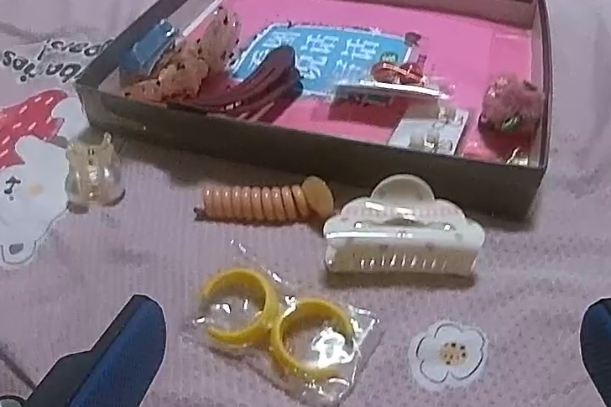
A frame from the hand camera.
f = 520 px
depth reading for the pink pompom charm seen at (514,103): 302 mm
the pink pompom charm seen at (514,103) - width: 38 mm
